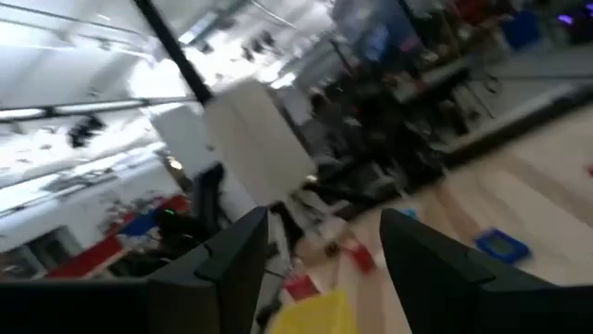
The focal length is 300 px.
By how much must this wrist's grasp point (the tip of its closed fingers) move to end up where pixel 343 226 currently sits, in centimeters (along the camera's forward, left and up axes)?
(57.5, -9.6, -11.2)

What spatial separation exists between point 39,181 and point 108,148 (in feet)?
3.125

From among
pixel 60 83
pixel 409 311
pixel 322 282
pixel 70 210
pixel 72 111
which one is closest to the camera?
pixel 409 311

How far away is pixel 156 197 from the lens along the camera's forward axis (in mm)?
4629

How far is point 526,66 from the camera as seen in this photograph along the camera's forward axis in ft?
13.741

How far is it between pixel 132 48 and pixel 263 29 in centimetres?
179.1

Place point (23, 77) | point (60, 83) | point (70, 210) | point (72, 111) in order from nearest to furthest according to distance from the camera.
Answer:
point (23, 77) < point (60, 83) < point (72, 111) < point (70, 210)

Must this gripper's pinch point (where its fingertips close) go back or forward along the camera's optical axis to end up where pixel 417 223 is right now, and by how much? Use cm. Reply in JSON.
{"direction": "back", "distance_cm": 1.9}

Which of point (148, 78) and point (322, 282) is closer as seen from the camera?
point (322, 282)

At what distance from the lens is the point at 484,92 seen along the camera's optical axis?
3959 mm

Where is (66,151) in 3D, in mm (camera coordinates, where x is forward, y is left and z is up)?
(4214, 3248, 247)

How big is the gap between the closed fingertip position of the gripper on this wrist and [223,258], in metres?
0.050

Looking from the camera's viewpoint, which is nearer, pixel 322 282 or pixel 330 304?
pixel 330 304

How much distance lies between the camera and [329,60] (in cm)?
455.7

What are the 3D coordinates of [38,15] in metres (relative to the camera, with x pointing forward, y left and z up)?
(2.763, 2.380, 1.420)

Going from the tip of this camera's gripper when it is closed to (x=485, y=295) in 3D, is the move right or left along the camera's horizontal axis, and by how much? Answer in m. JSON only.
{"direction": "right", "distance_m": 0.025}

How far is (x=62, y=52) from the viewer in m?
3.211

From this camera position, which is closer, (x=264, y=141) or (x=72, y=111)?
(x=264, y=141)

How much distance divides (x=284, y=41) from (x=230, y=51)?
82.3cm

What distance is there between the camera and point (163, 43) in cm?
75.0

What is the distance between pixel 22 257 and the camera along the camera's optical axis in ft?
12.462

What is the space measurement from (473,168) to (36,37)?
154.00 inches

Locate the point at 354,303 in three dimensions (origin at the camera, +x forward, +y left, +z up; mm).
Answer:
(471, -92, -211)

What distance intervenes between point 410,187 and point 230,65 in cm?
424.9

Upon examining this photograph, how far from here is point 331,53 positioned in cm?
455.2

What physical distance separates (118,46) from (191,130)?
4.270ft

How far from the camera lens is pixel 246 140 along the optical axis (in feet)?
2.004
